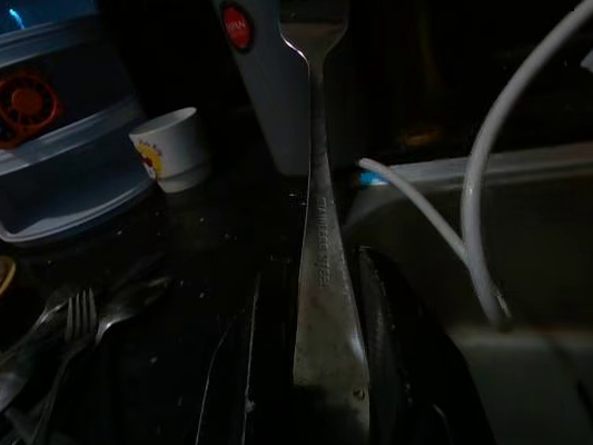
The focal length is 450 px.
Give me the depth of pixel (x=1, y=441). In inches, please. 9.4 inches.
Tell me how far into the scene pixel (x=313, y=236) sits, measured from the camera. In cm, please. 11.1 centimeters.
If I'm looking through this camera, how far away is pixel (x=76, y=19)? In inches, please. 17.6 inches.
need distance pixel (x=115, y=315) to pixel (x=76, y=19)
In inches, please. 12.6 inches.
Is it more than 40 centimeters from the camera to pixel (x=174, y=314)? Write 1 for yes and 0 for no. 0
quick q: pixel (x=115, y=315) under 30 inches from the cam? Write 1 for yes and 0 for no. 1
